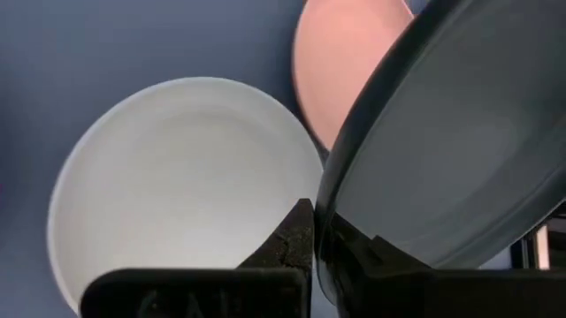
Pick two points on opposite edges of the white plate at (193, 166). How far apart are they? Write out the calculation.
Real size ≈ 18.6 cm
Edges: (48, 217), (312, 143)
Apparent size = √((312 − 48)² + (217 − 143)²) = 274 px
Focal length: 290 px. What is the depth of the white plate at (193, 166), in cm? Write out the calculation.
Distance from the camera = focal length × real size ÷ apparent size = 290 × 18.6 ÷ 274 = 19.7 cm
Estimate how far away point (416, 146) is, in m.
0.124
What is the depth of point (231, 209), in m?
0.233
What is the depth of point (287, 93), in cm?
26.2
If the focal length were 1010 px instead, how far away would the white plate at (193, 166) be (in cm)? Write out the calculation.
Distance from the camera = focal length × real size ÷ apparent size = 1010 × 18.6 ÷ 274 = 68.6 cm
